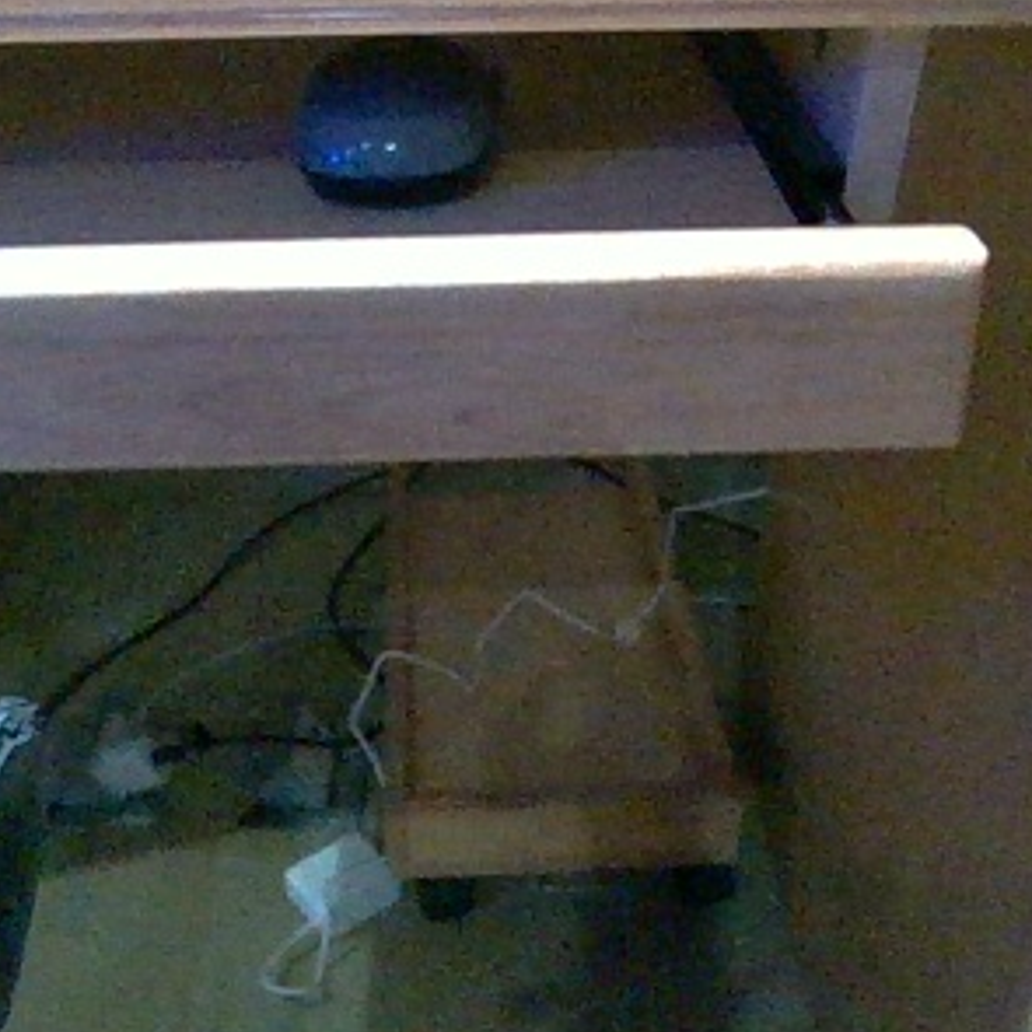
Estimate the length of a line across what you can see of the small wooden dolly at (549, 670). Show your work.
Physical size ~ 25.9 cm
Edges: (378, 677), (706, 665)
Apparent size = sqrt((706 - 378)**2 + (677 - 665)**2) = 328 px
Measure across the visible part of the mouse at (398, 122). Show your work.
Physical size ~ 5.0 cm
Edges: (295, 122), (498, 122)
Apparent size = 498 - 295 = 203 px
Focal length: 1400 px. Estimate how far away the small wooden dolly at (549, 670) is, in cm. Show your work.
Distance = focal length * physical size / apparent size = 1400 * 25.9 / 328 = 110.5 cm
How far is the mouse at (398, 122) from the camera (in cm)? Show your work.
Distance = focal length * physical size / apparent size = 1400 * 5.0 / 203 = 34.5 cm
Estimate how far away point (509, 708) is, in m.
1.070
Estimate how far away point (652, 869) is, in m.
1.069
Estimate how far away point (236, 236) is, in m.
0.322
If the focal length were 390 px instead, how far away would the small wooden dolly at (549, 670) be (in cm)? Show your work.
Distance = focal length * physical size / apparent size = 390 * 25.9 / 328 = 30.8 cm
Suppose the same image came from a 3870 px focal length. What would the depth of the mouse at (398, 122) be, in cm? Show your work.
Distance = focal length * physical size / apparent size = 3870 * 5.0 / 203 = 95.3 cm
